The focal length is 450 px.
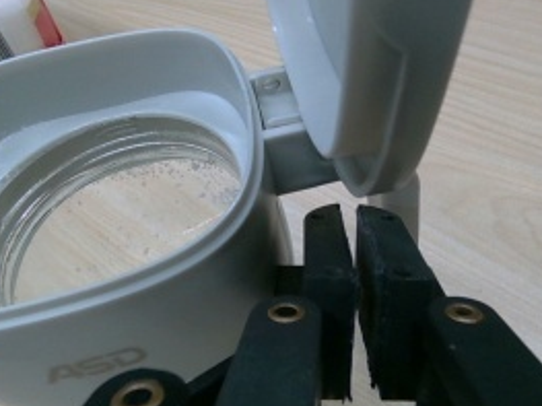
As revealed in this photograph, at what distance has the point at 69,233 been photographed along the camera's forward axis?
0.216 meters

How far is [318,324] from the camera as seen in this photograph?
68 millimetres

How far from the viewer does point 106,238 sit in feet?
0.693

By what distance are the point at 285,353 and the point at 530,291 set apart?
0.139 metres

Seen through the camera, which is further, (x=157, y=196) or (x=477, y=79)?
(x=477, y=79)

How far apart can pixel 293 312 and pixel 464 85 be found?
0.707 ft

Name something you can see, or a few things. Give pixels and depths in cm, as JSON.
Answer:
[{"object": "jar", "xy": [77, 235], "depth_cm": 21.4}]

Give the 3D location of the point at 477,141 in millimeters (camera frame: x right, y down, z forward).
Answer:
(102, -31, 213)

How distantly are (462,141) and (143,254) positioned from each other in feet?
0.525

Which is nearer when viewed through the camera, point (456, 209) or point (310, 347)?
point (310, 347)

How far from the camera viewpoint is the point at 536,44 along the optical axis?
25.5 cm

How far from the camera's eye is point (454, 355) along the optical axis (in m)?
0.059

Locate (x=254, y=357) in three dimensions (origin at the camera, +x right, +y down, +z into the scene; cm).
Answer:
(-0.2, 2.1, 6.1)

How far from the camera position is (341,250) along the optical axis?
86mm

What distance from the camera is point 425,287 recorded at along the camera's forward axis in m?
0.073

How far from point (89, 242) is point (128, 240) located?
0.060 feet

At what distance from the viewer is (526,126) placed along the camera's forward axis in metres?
0.214

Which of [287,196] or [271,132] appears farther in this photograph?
[287,196]
